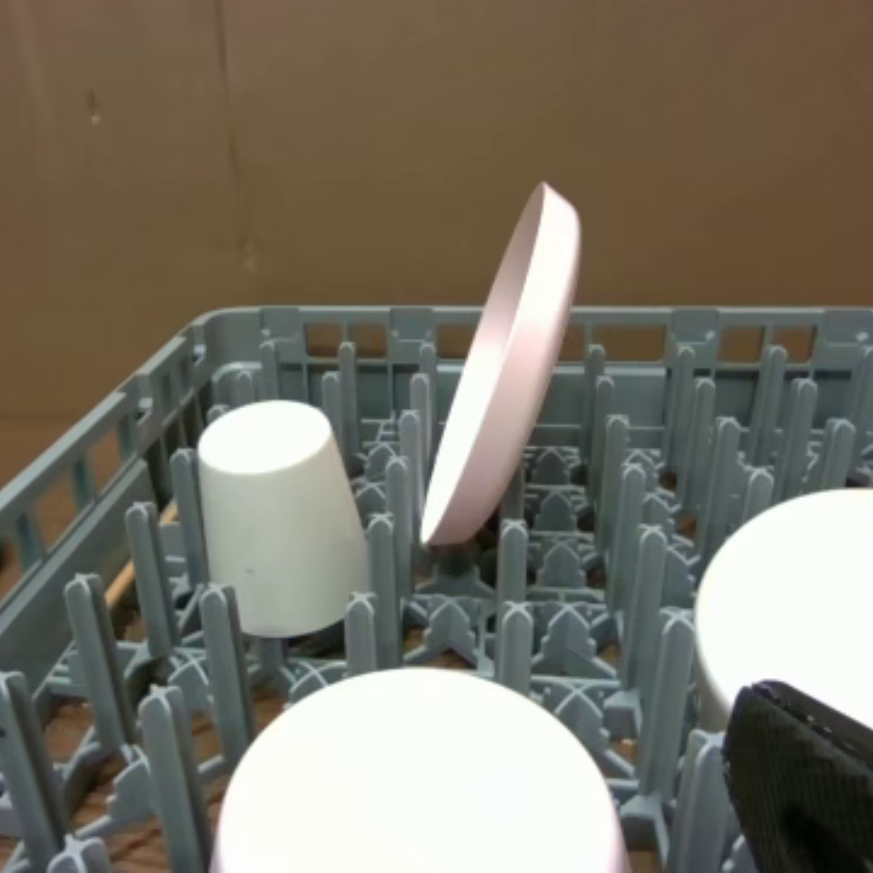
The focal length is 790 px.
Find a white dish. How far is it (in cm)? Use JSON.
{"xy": [520, 335], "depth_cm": 30.1}
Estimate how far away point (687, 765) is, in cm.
22.0
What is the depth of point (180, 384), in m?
0.509
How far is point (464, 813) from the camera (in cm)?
18.8
